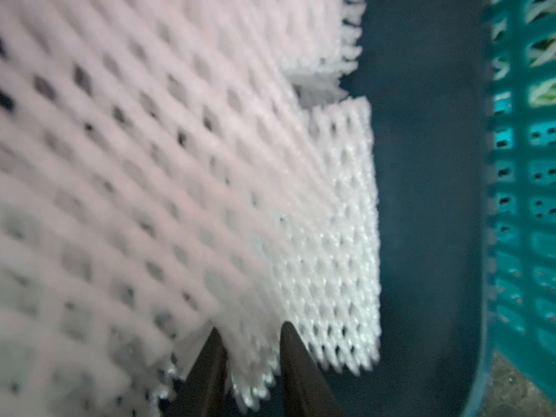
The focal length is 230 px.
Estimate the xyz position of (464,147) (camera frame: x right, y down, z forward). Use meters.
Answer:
(0.057, -0.018, 0.079)

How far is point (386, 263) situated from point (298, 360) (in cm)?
5.7

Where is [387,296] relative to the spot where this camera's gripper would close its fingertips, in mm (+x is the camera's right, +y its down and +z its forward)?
(58, -13, 13)

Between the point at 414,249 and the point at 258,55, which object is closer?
the point at 258,55

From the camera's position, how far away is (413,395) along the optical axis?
0.09 meters

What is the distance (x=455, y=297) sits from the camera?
0.289 feet

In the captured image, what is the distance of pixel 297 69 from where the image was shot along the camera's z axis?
0.250ft

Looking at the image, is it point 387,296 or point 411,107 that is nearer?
point 411,107

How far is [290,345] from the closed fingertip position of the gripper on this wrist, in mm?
24

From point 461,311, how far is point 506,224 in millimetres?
31

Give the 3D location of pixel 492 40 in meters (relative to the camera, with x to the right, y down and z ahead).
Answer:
(0.060, -0.045, 0.073)

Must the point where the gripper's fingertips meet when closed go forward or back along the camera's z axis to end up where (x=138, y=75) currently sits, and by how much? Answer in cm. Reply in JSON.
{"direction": "back", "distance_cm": 4.4}

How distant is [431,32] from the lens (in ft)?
0.25

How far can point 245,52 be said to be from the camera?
60 millimetres

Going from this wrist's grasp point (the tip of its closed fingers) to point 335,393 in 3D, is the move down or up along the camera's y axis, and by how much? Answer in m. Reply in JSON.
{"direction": "down", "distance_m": 0.023}

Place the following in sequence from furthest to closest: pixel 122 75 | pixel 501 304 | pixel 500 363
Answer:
pixel 500 363, pixel 501 304, pixel 122 75

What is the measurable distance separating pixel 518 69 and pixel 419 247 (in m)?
0.06

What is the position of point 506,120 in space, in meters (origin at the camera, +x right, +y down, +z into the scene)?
(0.068, -0.025, 0.079)

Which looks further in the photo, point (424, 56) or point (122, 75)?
point (424, 56)

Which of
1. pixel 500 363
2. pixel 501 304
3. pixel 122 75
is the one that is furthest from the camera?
pixel 500 363

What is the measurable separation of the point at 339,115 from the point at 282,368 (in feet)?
0.27

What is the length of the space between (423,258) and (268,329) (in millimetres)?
63

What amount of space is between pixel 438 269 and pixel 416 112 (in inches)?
2.07

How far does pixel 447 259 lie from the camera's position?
8.9 centimetres

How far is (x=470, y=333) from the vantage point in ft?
0.28

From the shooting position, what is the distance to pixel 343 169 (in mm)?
85

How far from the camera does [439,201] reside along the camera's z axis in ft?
0.29
